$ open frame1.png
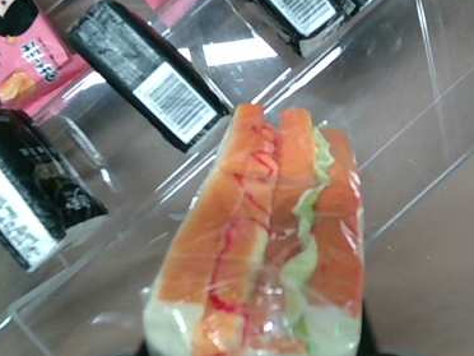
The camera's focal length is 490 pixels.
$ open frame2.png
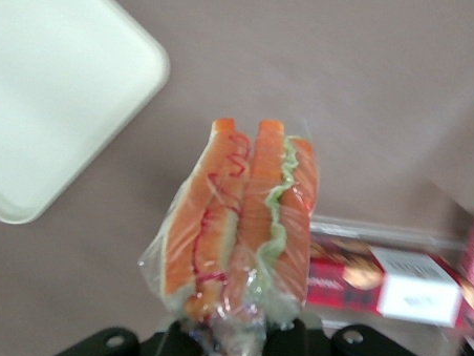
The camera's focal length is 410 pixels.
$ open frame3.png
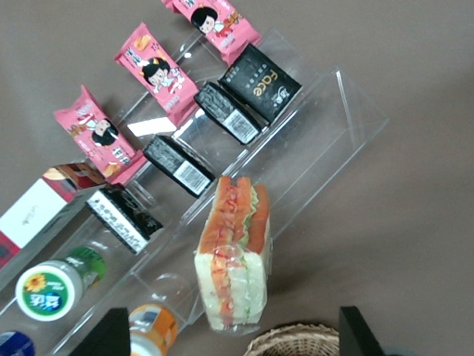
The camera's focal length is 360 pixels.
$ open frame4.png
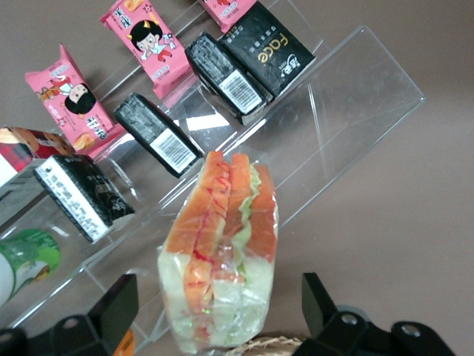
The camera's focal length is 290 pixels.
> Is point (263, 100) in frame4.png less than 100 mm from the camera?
no
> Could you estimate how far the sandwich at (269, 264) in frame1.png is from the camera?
116 mm
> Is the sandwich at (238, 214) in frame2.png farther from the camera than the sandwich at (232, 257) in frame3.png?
no
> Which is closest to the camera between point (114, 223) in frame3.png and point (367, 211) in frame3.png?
point (114, 223) in frame3.png
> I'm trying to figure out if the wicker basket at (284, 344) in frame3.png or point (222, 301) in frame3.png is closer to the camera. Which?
point (222, 301) in frame3.png
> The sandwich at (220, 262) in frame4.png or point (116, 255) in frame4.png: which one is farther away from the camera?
point (116, 255) in frame4.png
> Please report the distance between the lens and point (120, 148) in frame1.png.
362 mm
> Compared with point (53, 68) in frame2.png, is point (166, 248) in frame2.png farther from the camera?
no
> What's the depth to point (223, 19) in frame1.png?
333 mm
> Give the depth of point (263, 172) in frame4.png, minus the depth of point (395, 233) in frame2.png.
-283 mm
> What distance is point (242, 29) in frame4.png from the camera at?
247 mm
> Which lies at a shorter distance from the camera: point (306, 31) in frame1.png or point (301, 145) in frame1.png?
point (301, 145) in frame1.png
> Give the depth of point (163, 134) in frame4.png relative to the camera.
224 mm
